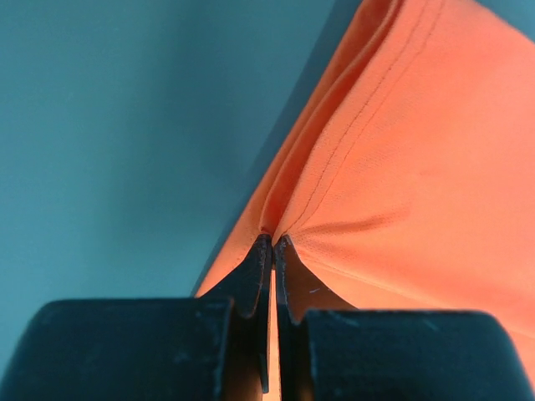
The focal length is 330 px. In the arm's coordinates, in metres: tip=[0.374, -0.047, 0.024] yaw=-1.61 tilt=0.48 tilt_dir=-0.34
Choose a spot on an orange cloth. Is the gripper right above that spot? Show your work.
Orange cloth: at (401, 175)
Going straight down, the gripper lands at: (271, 234)
Gap right in the picture ≈ 0.059 m
Gap up in the picture ≈ 0.028 m
Picture right, in the arm's axes = (cos(yaw), sin(yaw)) = (cos(-1.61), sin(-1.61)) = (-0.039, -0.999)
Picture up, in the arm's axes = (-sin(yaw), cos(yaw)) = (0.999, -0.039)
Move = gap right · picture right + gap up · picture up = 0.059 · (-0.039, -0.999) + 0.028 · (0.999, -0.039) = (0.026, -0.060) m
Target = tip + move = (0.374, -0.047) + (0.026, -0.060) = (0.400, -0.107) m
Length of the move = √(0.026² + (-0.060)²) = 0.065 m
Lined up (within 0.02 m)? 0.065 ≥ 0.02, so no
